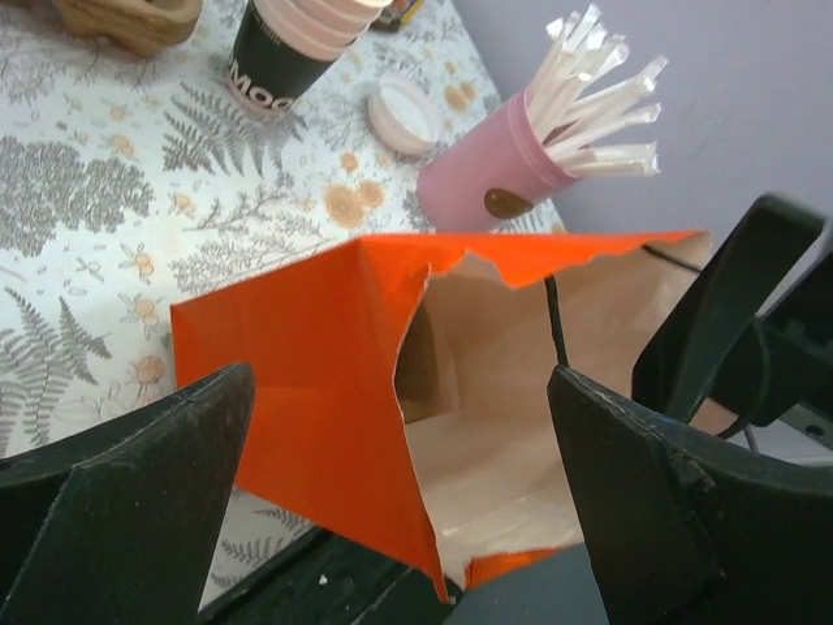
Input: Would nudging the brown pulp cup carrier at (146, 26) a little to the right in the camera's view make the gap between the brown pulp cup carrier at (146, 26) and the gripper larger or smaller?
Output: Smaller.
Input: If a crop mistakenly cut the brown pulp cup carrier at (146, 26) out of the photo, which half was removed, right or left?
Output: Left.
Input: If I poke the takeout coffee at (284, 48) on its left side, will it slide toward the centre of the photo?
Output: Yes.
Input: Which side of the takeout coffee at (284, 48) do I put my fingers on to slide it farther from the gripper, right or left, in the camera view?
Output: Right.
